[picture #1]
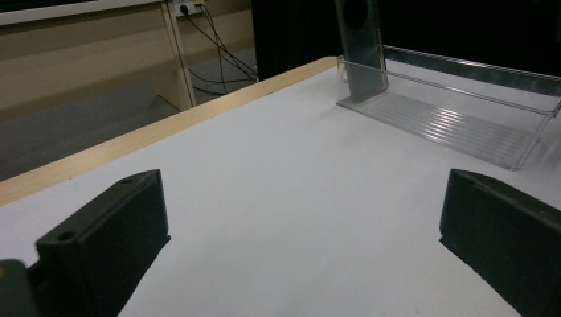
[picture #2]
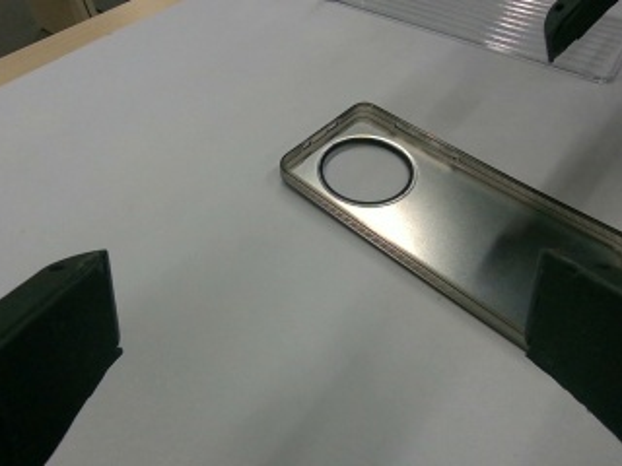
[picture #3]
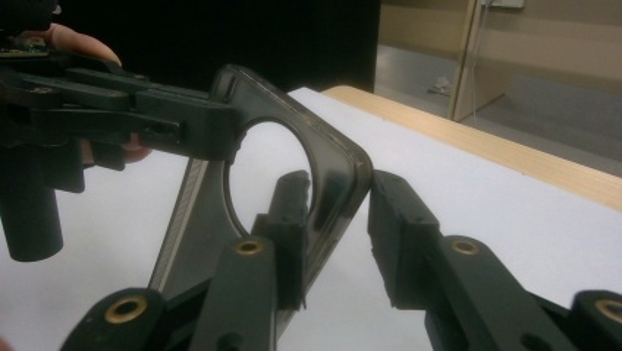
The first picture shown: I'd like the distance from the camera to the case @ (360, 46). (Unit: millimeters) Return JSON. {"estimate_mm": 427}
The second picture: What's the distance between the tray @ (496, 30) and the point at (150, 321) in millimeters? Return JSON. {"estimate_mm": 338}
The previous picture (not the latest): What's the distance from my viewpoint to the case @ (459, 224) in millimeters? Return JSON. {"estimate_mm": 226}
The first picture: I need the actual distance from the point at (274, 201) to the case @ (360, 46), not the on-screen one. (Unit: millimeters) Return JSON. {"estimate_mm": 278}
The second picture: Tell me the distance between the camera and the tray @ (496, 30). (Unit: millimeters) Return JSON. {"estimate_mm": 344}
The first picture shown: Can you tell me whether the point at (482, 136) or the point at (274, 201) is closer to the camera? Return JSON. {"estimate": "point at (274, 201)"}
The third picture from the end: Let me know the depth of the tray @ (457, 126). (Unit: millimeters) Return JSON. {"estimate_mm": 379}
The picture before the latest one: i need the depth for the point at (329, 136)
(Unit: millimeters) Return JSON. {"estimate_mm": 272}
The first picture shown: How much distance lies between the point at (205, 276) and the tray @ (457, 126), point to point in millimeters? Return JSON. {"estimate_mm": 358}
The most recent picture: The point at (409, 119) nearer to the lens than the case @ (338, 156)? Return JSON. {"estimate": false}
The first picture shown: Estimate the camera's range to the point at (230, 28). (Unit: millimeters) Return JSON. {"estimate_mm": 1713}
